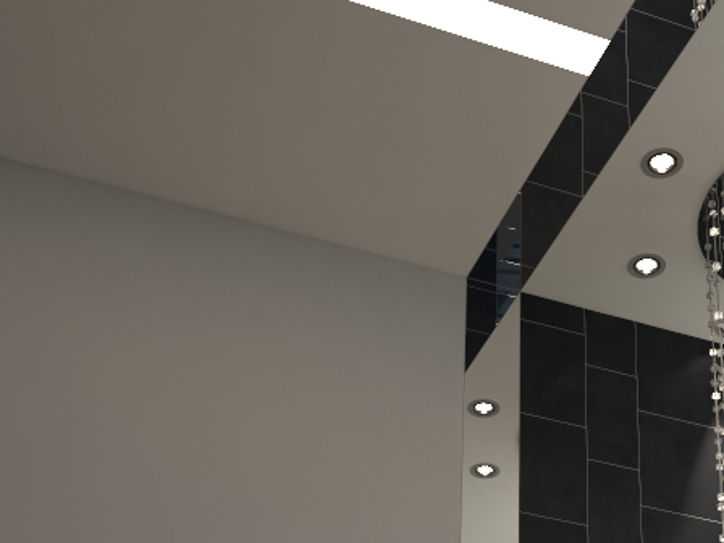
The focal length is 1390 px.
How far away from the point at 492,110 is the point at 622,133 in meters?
0.59

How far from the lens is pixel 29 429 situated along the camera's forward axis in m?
6.12

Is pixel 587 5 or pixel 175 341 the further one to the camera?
pixel 175 341

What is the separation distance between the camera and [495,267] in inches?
287

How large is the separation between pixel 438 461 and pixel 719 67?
208 cm

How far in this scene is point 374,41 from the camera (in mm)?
6228

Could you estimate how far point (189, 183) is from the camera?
274 inches

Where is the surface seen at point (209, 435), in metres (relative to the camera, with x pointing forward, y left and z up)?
(6.36, 0.69, -0.72)

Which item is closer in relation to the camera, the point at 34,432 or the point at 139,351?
the point at 34,432

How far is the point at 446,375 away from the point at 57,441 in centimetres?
194

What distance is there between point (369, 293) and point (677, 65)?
182 cm

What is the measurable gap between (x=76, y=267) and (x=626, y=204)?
256cm

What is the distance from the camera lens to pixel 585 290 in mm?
7391

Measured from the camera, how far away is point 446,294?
23.8 ft

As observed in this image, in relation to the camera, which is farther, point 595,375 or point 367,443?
point 595,375

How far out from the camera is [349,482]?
6.45 m

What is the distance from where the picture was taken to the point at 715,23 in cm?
604

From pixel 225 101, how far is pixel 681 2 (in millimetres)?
1960

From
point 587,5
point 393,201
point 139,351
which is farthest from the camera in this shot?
point 393,201

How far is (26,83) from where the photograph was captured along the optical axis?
6.54m

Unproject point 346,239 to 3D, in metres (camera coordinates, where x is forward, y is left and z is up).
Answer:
(7.20, 0.07, 0.14)

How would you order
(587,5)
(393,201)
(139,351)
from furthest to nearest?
(393,201)
(139,351)
(587,5)

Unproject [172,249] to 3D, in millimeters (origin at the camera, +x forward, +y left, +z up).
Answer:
(6896, 887, 84)
